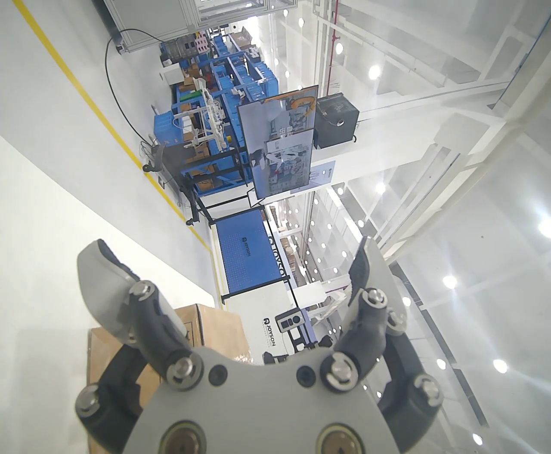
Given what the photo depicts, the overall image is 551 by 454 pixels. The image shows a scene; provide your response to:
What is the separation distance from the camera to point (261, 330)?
9.705 feet

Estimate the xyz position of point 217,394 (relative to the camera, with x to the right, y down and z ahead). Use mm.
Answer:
(-12, 43, 53)

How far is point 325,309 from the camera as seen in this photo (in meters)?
6.728

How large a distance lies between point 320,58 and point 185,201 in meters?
4.636

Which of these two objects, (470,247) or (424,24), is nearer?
(424,24)

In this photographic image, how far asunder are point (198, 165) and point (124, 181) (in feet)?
3.370

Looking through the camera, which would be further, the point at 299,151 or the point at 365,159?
the point at 365,159

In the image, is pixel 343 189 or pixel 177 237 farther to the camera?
pixel 343 189

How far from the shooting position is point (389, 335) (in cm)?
7.9

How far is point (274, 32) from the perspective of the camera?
16.121 ft

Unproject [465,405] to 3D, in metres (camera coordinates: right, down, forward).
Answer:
(4.246, 3.671, 3.778)

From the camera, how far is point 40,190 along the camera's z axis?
0.846 ft

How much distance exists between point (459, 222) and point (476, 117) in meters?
2.008

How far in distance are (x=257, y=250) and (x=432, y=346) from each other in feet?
15.576

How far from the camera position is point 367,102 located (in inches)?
146.71

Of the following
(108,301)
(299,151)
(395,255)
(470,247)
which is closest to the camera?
(108,301)

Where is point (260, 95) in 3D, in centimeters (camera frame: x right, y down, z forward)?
(-4.8, -242.9, 362.2)

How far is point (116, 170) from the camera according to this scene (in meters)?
1.538

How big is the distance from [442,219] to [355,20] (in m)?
4.593

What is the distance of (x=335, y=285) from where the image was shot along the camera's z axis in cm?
632.1

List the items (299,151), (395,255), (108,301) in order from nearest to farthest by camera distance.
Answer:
(108,301)
(299,151)
(395,255)

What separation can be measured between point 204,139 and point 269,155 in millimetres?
806

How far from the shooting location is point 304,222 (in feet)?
20.626
